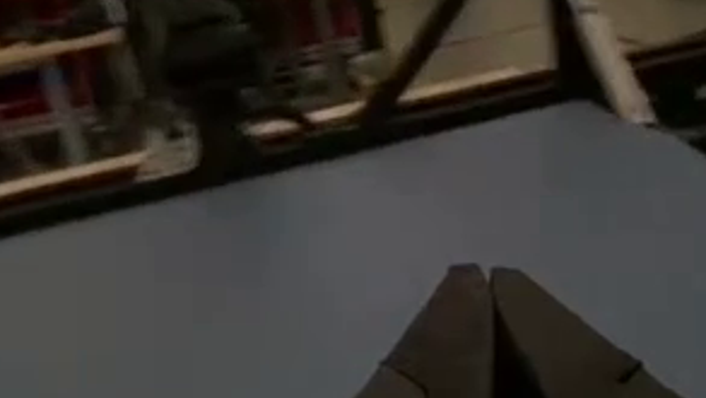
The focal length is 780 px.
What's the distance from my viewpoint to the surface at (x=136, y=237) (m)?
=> 0.669 m.
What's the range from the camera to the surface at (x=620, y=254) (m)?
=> 0.477 m.
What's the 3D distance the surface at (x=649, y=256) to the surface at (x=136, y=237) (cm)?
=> 41.4 cm.
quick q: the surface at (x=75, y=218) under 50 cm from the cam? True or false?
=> False.
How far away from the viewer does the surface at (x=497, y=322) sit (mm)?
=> 85 mm.
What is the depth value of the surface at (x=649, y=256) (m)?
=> 0.466 m.
